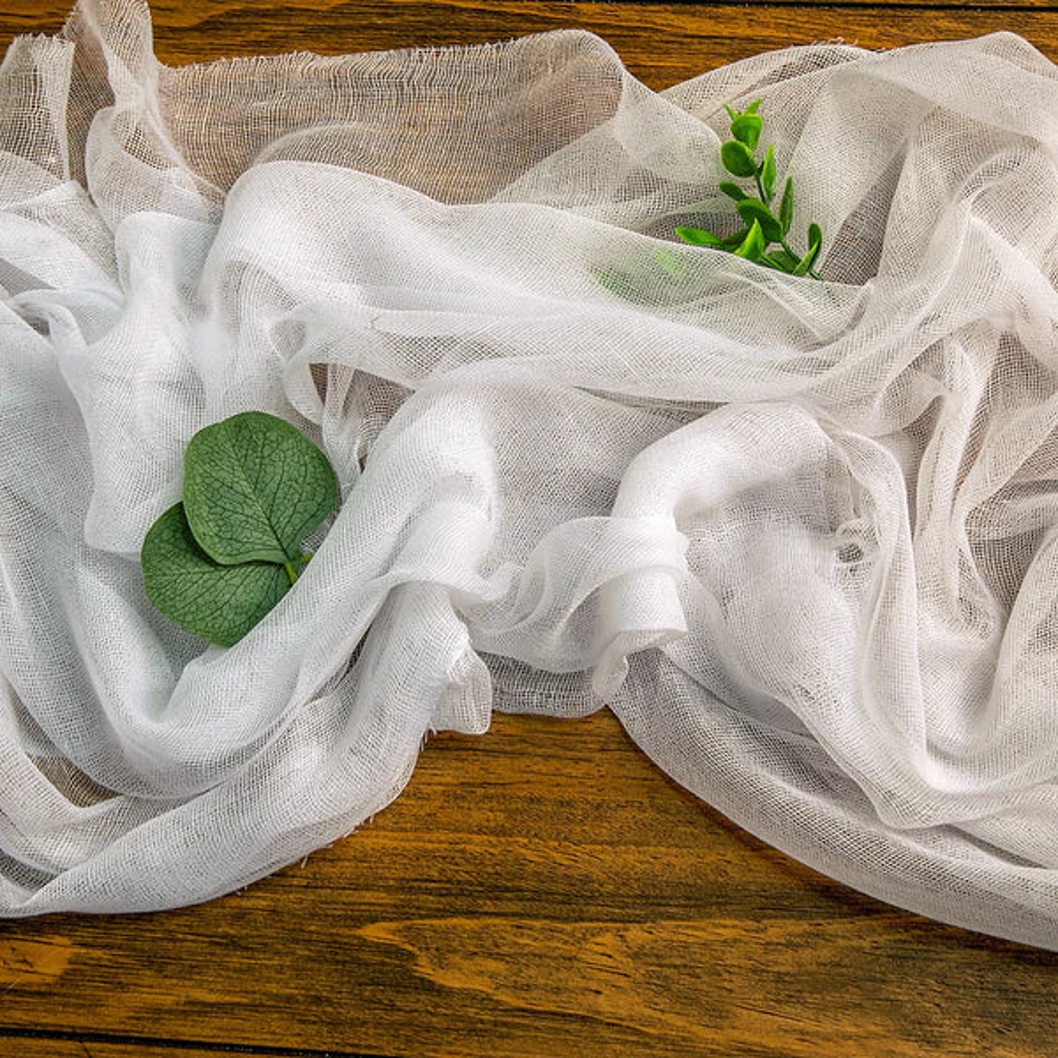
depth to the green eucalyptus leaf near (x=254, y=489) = 84.2 cm
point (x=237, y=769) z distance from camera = 82.6 cm
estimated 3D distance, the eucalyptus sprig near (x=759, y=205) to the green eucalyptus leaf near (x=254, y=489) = 25.9 cm
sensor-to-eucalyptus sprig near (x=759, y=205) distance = 87.5 cm
